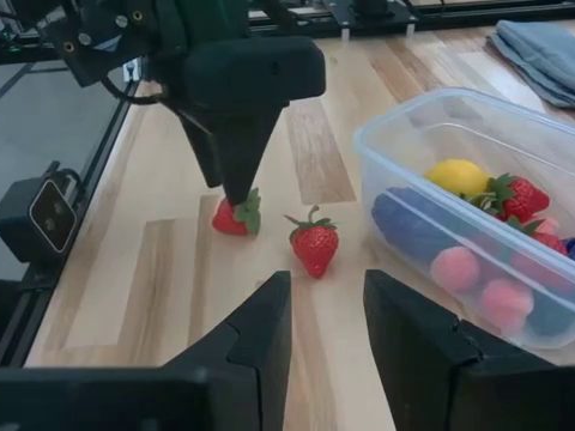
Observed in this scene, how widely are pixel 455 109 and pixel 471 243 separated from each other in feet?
0.449

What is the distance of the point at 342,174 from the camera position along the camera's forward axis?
0.362 m

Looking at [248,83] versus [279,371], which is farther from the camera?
[248,83]

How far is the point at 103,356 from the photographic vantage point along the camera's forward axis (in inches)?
9.30

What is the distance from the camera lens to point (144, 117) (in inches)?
18.07

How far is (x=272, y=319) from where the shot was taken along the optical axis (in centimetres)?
7.5

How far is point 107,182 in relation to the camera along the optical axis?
369 mm

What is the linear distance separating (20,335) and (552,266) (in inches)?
12.15

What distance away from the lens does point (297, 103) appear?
0.472m

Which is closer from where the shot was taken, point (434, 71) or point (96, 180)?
point (96, 180)

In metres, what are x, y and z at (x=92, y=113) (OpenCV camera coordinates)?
(-0.239, -0.126, 0.479)

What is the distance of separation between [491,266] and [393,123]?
11.7 cm

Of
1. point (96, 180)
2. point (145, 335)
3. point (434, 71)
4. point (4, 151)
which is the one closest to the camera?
point (145, 335)

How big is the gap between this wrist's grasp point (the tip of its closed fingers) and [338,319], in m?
0.149

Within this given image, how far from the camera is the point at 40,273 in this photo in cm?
28.2

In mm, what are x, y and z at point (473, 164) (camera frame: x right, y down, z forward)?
(149, -41, 310)

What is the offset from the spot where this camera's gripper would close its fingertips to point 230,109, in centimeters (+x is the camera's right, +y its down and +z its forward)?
(-4.0, -7.1, 8.2)

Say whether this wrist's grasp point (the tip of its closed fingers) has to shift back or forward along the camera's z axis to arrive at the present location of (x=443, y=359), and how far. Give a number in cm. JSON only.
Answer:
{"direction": "back", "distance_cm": 4.9}

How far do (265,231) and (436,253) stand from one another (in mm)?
130

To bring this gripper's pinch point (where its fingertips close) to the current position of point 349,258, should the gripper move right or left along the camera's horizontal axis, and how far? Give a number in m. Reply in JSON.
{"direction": "right", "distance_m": 0.034}

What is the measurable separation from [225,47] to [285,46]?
0.092 ft

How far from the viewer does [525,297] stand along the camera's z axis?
209mm

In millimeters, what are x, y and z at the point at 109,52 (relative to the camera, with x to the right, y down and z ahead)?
(-90, -82, 196)

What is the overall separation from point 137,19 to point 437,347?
0.671ft

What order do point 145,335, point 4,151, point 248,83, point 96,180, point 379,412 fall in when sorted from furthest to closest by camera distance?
point 4,151
point 96,180
point 145,335
point 379,412
point 248,83

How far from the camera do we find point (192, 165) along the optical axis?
383 millimetres

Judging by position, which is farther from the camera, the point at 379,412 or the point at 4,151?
the point at 4,151
